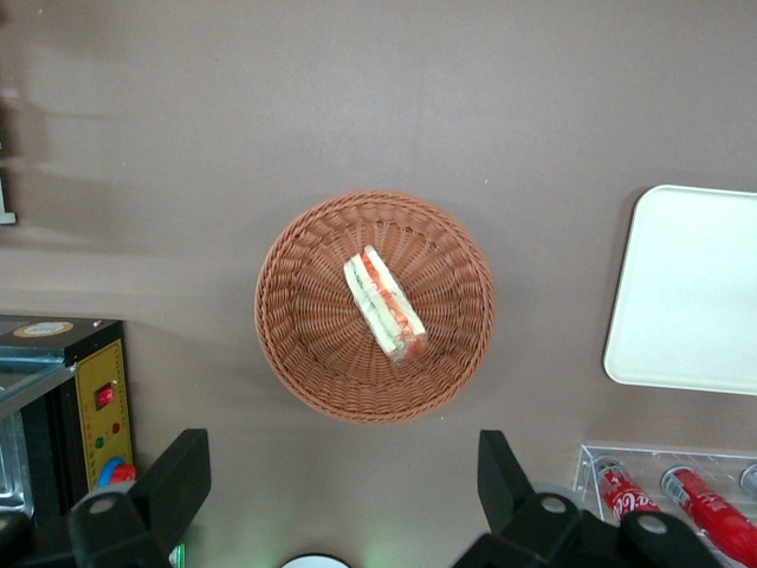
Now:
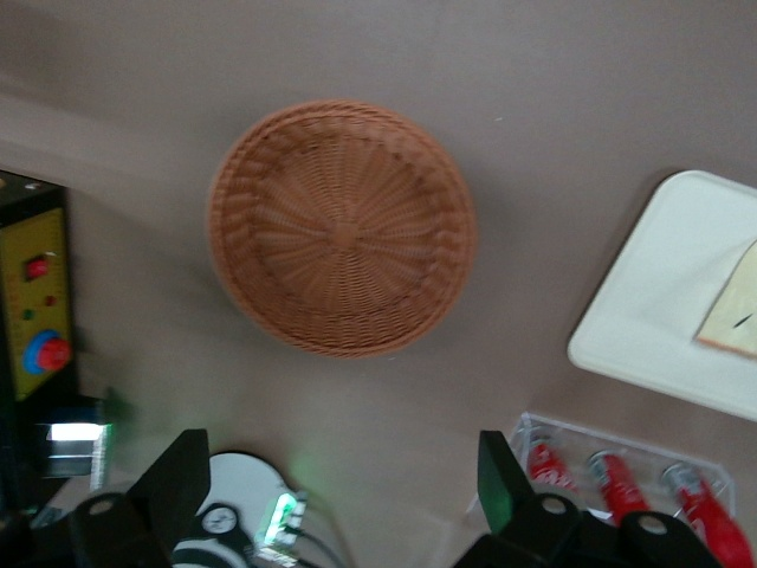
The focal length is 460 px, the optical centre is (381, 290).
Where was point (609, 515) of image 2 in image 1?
[702, 531]
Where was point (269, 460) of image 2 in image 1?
[341, 558]
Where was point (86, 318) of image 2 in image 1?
[147, 443]
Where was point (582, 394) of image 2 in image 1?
[632, 412]
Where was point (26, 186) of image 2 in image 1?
[93, 324]
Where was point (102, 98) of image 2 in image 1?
[151, 237]
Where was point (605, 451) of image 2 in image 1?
[674, 467]
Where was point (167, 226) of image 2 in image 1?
[215, 336]
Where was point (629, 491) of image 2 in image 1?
[712, 502]
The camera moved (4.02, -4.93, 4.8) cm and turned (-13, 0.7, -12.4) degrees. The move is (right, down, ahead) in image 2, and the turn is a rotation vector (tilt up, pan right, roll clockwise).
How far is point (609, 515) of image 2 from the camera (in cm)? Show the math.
Same point in image 1: (702, 531)
Lens distortion: small
Corrected for the turn = (702, 531) rotated by (13, -0.7, 12.4) degrees = (621, 464)
Shift in y = 464 − 515 = -51 px
Pixels from centre = 464 − 290 = 174 px
Depth = (focal length × move down − pixels from centre × move ahead) / shift = (460 × (-4.93) − 174 × 4.8) / (-51) = (-2267.8 − 835.2) / (-51) = -3103 / (-51) = 60.8 cm
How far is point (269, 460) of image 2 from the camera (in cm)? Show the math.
Same point in image 1: (341, 558)
Lens distortion: small
Corrected for the turn = (341, 558) rotated by (13, -0.7, 12.4) degrees = (298, 420)
Shift in y = 420 − 460 = -40 px
Pixels from centre = 420 − 290 = 130 px
Depth = (focal length × move down − pixels from centre × move ahead) / shift = (460 × (-4.93) − 130 × 4.8) / (-40) = (-2267.8 − 624) / (-40) = -2891.8 / (-40) = 72.3 cm
